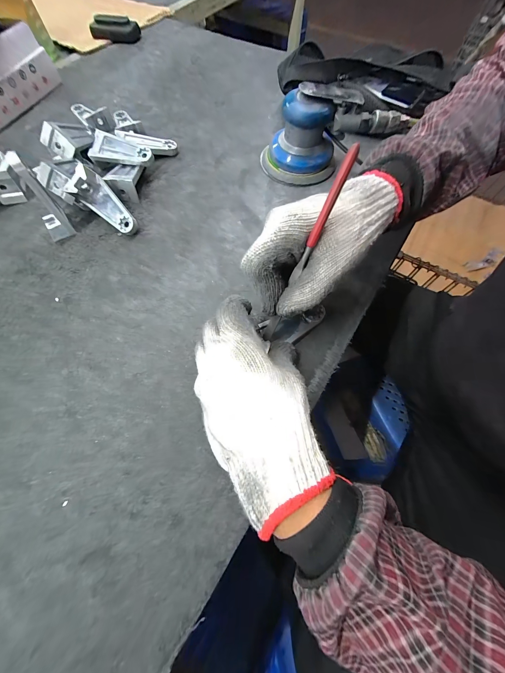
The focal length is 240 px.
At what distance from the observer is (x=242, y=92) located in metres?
0.488

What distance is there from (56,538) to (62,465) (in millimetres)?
55

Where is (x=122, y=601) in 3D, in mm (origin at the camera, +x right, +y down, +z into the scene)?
(-100, 205, 191)

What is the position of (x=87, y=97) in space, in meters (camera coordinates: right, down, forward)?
(-0.326, -0.471, 0.463)

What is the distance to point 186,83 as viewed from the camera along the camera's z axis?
496 millimetres

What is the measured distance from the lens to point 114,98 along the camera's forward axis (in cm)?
45.9

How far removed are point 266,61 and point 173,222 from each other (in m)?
0.503

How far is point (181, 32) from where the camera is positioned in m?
0.575

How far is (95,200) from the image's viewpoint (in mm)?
334

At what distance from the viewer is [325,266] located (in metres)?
0.196

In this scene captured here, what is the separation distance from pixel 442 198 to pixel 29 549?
0.497 metres

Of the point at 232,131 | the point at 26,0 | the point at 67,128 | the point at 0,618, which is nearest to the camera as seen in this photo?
the point at 0,618

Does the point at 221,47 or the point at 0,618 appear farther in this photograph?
the point at 221,47

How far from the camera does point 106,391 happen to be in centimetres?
25.2

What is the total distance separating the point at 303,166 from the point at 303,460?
1.281ft

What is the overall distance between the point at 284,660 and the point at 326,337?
58.2 centimetres

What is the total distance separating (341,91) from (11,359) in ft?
1.705

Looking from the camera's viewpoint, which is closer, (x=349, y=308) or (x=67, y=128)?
(x=349, y=308)

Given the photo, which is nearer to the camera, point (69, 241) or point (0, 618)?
point (0, 618)

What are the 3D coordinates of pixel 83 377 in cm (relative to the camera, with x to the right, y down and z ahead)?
(-18.0, 4.4, 25.8)

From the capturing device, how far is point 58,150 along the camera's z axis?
0.356m

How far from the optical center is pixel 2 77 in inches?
15.74

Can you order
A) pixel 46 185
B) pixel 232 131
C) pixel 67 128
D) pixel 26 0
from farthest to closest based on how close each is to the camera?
pixel 26 0, pixel 232 131, pixel 67 128, pixel 46 185
